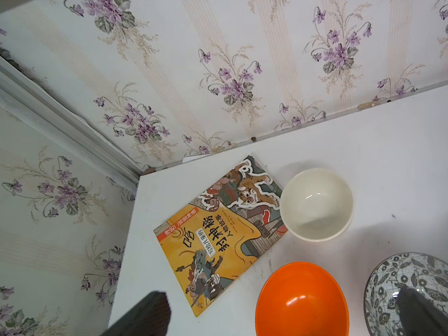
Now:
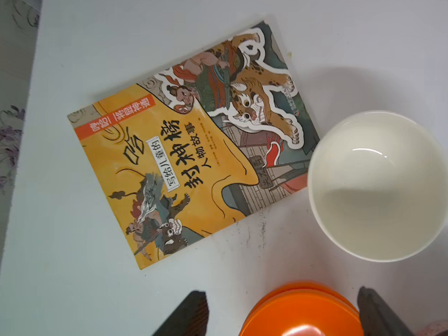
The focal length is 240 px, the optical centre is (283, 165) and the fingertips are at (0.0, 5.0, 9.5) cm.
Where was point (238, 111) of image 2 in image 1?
[243, 200]
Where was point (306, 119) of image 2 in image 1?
[280, 192]
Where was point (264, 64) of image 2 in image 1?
[253, 173]
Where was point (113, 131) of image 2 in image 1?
[177, 232]
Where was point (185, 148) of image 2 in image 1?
[217, 229]
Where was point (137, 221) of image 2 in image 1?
[192, 282]
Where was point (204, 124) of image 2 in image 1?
[226, 213]
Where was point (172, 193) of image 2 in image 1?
[212, 258]
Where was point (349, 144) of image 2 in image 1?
[302, 195]
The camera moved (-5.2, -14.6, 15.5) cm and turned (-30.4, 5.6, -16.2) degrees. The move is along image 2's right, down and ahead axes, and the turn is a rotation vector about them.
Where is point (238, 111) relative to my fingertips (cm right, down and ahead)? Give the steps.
In image 1: (243, 200)
Lens distortion: small, but non-square pixels can throw off triangulation
Estimated depth ≈ 25.7 cm
Right of the camera ≈ -4.8 cm
Down from the camera ≈ -5.4 cm
From the fingertips = (right, down, depth) − fingertips = (-4.8, -5.4, 25.7) − (0.0, 5.0, 9.5) = (-4.8, -10.4, 16.2) cm
If I closed now, would that point be between the fingertips? no
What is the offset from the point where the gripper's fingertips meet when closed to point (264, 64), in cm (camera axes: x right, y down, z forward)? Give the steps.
In image 1: (253, 173)
Lens distortion: small, but non-square pixels can throw off triangulation
Estimated depth ≈ 25.8 cm
Right of the camera ≈ -2.0 cm
Down from the camera ≈ -10.2 cm
From the fingertips = (right, down, depth) − fingertips = (-2.0, -10.2, 25.8) − (0.0, 5.0, 9.5) = (-2.0, -15.2, 16.3) cm
If I closed now, would that point be between the fingertips? no
